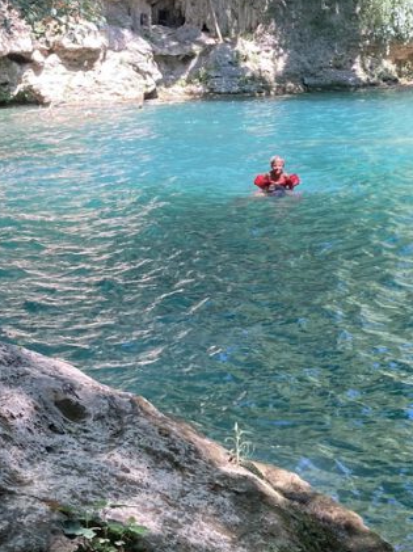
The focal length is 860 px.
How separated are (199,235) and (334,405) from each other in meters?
5.52

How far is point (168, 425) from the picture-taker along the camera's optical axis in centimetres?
447

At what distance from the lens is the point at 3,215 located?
1310 cm

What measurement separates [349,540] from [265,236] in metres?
7.36

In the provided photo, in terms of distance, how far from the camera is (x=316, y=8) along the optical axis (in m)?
31.0

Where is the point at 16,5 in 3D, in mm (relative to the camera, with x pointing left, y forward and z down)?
(2256, 10319, -3227)

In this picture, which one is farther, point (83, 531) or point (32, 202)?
point (32, 202)

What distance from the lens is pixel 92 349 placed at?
25.1 feet

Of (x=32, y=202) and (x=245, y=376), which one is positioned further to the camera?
(x=32, y=202)

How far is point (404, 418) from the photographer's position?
6.14 metres

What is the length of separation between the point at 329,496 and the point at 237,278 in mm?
4597

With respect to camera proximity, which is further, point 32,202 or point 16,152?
point 16,152

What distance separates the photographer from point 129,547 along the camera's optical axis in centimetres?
327

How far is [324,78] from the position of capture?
31055 mm

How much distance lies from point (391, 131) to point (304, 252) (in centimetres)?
1077

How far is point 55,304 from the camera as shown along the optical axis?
29.3 ft

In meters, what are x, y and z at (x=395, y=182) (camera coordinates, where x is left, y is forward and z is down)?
(-3.25, 14.53, -1.60)

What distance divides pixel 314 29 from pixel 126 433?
29.0 meters

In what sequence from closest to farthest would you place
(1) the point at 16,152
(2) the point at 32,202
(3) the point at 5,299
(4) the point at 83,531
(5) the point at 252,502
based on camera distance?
(4) the point at 83,531
(5) the point at 252,502
(3) the point at 5,299
(2) the point at 32,202
(1) the point at 16,152

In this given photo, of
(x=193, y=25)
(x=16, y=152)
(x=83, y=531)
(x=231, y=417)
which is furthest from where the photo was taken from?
(x=193, y=25)

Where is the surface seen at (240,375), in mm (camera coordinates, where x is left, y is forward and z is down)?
(-281, 6954, 797)

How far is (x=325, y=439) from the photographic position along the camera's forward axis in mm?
5917

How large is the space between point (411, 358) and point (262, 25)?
2558 cm
